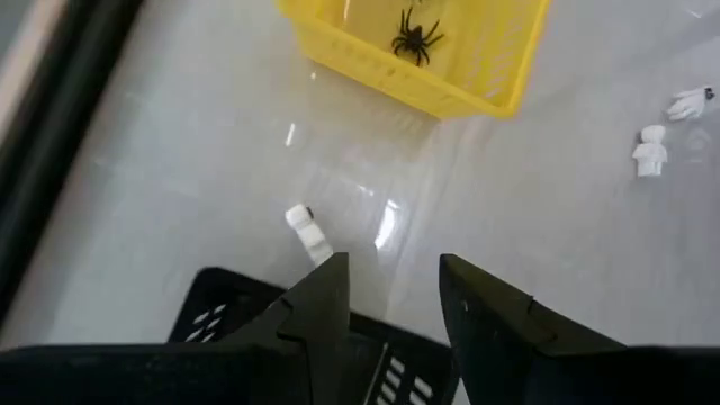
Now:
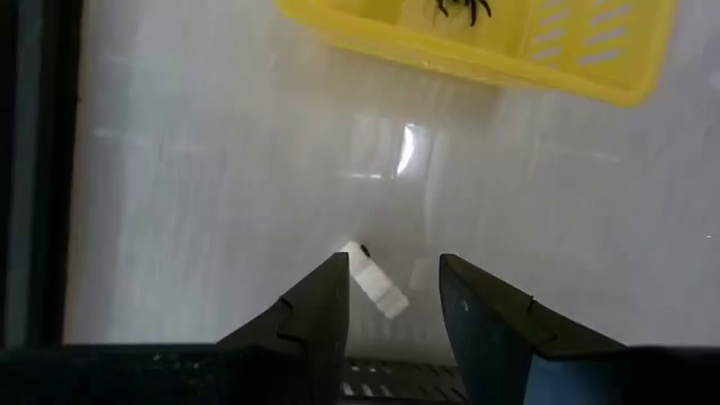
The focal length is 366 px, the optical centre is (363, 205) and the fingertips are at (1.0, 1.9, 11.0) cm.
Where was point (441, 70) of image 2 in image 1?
[390, 94]
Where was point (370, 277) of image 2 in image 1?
[309, 233]
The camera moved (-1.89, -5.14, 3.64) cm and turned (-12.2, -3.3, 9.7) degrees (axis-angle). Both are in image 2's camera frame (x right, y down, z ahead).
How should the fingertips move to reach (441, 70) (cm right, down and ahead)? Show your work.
In image 1: (390, 94)
Lens distortion: small
Without the rotation = (390, 94) rotated by (12.2, 3.3, -9.7) degrees = (387, -4)
Shift in y = -4 - 70 = -74 px
Pixels from centre = -4 - 205 = -209 px
Depth = (focal length × move down - pixels from centre × move ahead) / shift = (366 × (-5.14) - (-209) × 3.64) / (-74) = (-1881.24 - (-760.76)) / (-74) = -1120.48 / (-74) = 15.1 cm
Right of the camera = (x - centre x) × depth / focal length = (441 - 363) × 15.1 / 366 = 3.2 cm
Down from the camera = (y - centre y) × depth / focal length = (70 - 205) × 15.1 / 366 = -5.6 cm
From the fingertips = (right, down, depth) - fingertips = (3.2, -5.6, 15.1) - (1.0, 1.9, 11.0) = (2.2, -7.5, 4.1) cm
Is that point where the fingertips would close? no
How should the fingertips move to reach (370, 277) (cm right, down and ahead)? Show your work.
In image 1: (309, 233)
Lens distortion: small
Without the rotation = (309, 233) rotated by (12.2, 3.3, -9.7) degrees = (329, 162)
Shift in y = 162 - 277 = -115 px
Pixels from centre = 162 - 205 = -43 px
Depth = (focal length × move down - pixels from centre × move ahead) / shift = (366 × (-5.14) - (-43) × 3.64) / (-115) = (-1881.24 - (-156.52)) / (-115) = -1724.72 / (-115) = 15.0 cm
Right of the camera = (x - centre x) × depth / focal length = (370 - 363) × 15.0 / 366 = 0.3 cm
Down from the camera = (y - centre y) × depth / focal length = (277 - 205) × 15.0 / 366 = 3.0 cm
From the fingertips = (right, down, depth) - fingertips = (0.3, 3.0, 15.0) - (1.0, 1.9, 11.0) = (-0.7, 1.1, 4.0) cm
Is that point where the fingertips would close? no
